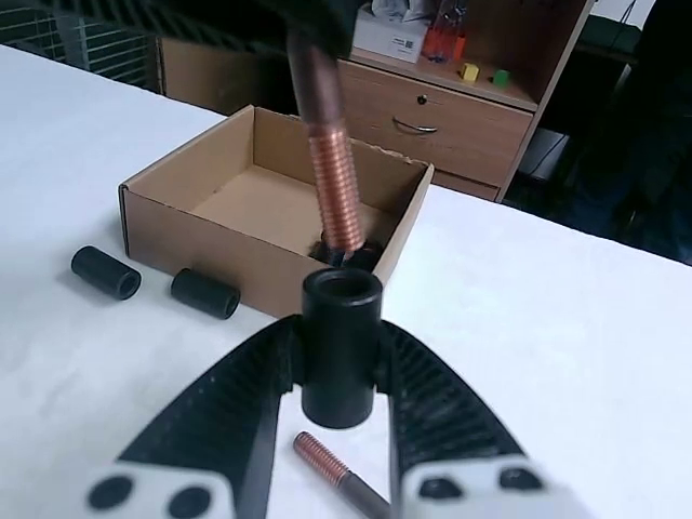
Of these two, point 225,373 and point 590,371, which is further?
point 590,371

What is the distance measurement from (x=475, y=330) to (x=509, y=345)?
0.076 feet

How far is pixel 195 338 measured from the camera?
26.6cm

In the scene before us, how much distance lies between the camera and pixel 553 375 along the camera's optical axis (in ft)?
0.99

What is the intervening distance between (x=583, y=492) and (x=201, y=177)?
0.32 metres

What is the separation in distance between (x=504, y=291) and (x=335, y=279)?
0.833 ft

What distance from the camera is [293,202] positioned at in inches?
15.64

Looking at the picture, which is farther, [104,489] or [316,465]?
[316,465]

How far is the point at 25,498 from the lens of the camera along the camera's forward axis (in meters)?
0.19

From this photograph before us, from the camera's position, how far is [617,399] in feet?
0.97

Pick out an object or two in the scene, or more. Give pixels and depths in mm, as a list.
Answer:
- black sleeve (341,345): 123 mm

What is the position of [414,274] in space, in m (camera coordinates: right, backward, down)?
(0.043, -0.350, 0.010)

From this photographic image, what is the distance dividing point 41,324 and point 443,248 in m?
0.27

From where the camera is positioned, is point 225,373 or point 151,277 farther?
point 151,277

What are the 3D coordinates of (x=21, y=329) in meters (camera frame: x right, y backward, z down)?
(-0.172, -0.251, 0.036)

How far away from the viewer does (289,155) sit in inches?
16.39

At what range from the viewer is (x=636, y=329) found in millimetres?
355

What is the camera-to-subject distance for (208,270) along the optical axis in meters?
0.28
